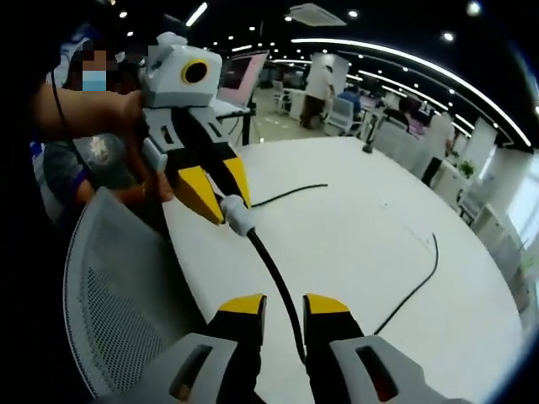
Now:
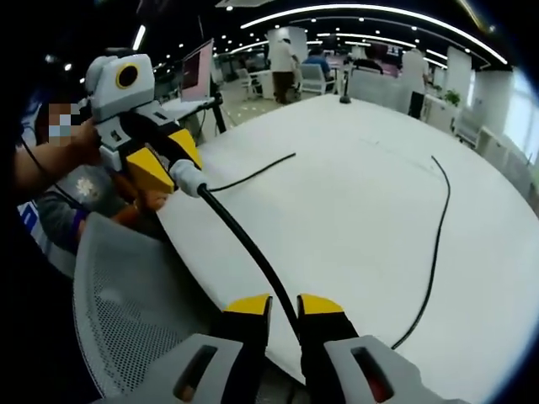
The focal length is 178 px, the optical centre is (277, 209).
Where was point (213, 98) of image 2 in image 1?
[249, 109]
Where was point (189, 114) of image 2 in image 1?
[221, 117]
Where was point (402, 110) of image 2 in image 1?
[416, 173]
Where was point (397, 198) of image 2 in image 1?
[388, 263]
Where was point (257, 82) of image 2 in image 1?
[288, 99]
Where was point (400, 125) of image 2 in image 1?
[411, 191]
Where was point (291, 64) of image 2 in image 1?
[326, 92]
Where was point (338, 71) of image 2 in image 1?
[368, 113]
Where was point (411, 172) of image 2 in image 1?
[407, 241]
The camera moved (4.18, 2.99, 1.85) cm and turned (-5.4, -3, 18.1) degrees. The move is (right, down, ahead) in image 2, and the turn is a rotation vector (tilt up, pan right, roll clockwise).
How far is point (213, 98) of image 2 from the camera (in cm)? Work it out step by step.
Same point in image 1: (249, 109)
Lens distortion: too large to triangulate
Depth ≈ 51.3 cm
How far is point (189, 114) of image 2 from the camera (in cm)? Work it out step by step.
Same point in image 1: (221, 117)
Lens distortion: too large to triangulate
Depth ≈ 48.3 cm
